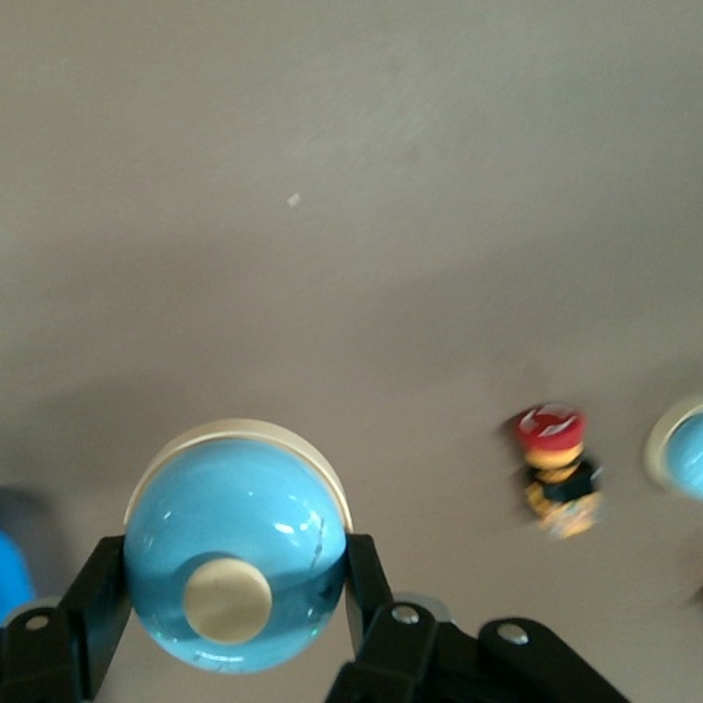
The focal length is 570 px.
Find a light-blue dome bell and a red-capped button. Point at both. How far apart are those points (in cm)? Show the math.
Light-blue dome bell: at (233, 544), depth ≈ 13.1 cm
Red-capped button: at (558, 469), depth ≈ 34.5 cm
Offset across the image ≈ 18.6 cm
Depth offset = 34.5 − 13.1 = 21.4 cm
Straight-line distance = √(offset across the image² + depth offset²) = √(18.6² + 21.4²) = 28.4 cm
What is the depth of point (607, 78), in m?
0.32
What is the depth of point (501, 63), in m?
0.31
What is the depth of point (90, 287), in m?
0.32
